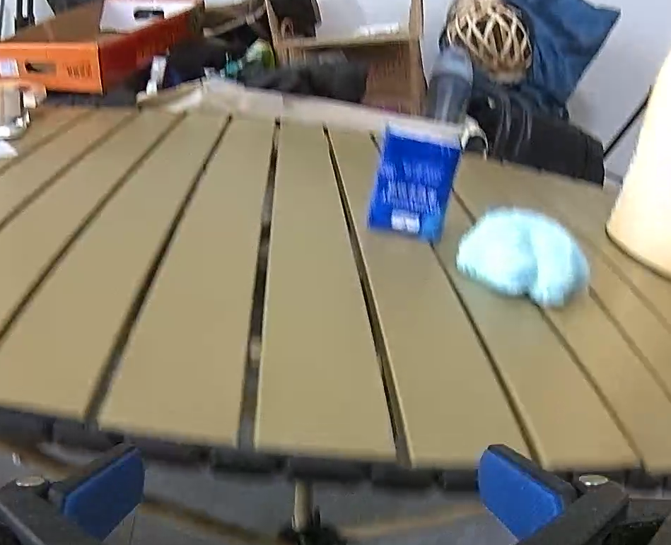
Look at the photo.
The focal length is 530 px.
| distance the surface at x=298, y=527 to the surface at x=288, y=337 | 18.1 cm. |
| depth reading for the surface at x=401, y=469 | 18.6 cm. |
| the surface at x=652, y=487 camera depth | 20.0 cm. |
| the surface at x=343, y=333 depth (from camera) | 25.9 cm. |
| the surface at x=255, y=138 ↔ the surface at x=196, y=360 distance | 39.6 cm. |
